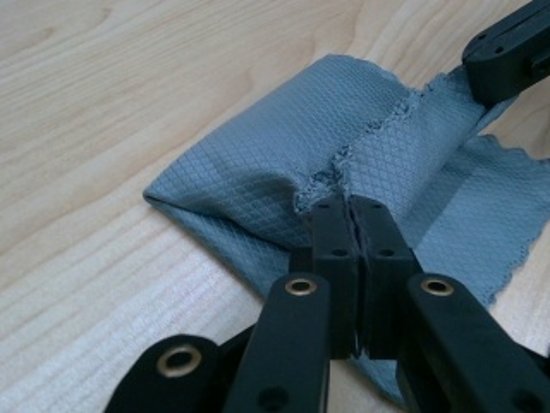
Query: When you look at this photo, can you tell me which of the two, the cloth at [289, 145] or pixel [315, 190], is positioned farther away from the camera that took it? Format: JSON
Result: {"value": "cloth at [289, 145]"}
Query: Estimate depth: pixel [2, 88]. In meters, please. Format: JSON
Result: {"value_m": 0.180}
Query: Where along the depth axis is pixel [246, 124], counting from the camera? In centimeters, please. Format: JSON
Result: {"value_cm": 13.6}
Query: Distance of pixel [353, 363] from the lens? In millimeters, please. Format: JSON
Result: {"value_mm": 101}
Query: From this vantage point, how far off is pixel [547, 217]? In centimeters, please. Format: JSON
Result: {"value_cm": 14.4}
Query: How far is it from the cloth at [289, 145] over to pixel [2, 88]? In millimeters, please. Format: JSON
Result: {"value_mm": 142}
